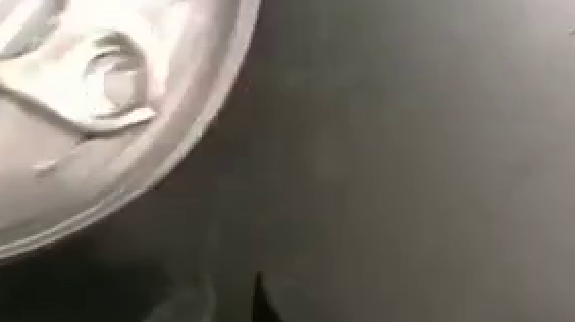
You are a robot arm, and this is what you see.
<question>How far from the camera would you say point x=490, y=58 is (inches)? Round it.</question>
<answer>8 inches.</answer>
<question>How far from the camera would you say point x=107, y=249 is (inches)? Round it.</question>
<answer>6 inches.</answer>
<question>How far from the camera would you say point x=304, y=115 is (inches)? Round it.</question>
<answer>7 inches.</answer>
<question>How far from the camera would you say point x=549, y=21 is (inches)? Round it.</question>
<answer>8 inches.</answer>
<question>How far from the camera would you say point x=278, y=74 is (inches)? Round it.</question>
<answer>7 inches.</answer>
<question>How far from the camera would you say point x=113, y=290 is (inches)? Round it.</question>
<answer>6 inches.</answer>
